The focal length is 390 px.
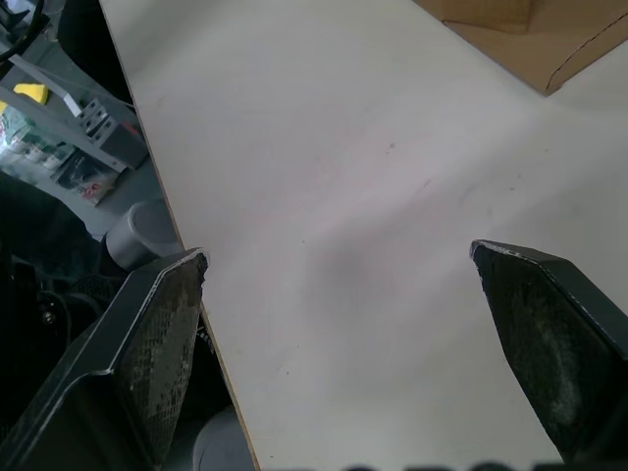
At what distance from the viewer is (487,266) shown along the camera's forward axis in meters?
0.094

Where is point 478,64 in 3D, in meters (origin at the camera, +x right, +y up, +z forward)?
(0.076, 0.078, 0.175)

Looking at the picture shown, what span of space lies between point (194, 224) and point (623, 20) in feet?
0.701

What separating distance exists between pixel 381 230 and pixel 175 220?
12.5 cm

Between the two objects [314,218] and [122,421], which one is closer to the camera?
[122,421]

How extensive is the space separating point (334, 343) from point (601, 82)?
0.481ft

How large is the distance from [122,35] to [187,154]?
18.3 cm

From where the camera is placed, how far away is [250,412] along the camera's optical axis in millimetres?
154

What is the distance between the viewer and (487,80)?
170 millimetres

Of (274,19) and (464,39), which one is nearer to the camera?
(464,39)

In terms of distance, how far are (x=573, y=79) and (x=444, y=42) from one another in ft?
0.206

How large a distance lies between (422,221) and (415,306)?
3.5 centimetres

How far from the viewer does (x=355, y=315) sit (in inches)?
5.86

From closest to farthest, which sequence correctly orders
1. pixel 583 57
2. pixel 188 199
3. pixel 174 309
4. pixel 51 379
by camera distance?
pixel 51 379 < pixel 174 309 < pixel 583 57 < pixel 188 199

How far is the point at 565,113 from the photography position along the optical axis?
0.149m

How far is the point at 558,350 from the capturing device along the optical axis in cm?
6.9

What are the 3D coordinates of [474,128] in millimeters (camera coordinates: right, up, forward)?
(69, 45, 163)

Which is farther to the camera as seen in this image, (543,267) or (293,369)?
(293,369)

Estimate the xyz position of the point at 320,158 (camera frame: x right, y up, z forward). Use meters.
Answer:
(0.003, 0.037, 0.190)

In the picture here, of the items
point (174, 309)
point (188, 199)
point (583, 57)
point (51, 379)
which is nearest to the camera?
point (51, 379)

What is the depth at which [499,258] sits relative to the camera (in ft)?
0.288

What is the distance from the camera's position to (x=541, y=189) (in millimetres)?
140

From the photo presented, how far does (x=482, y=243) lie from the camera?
0.099 meters
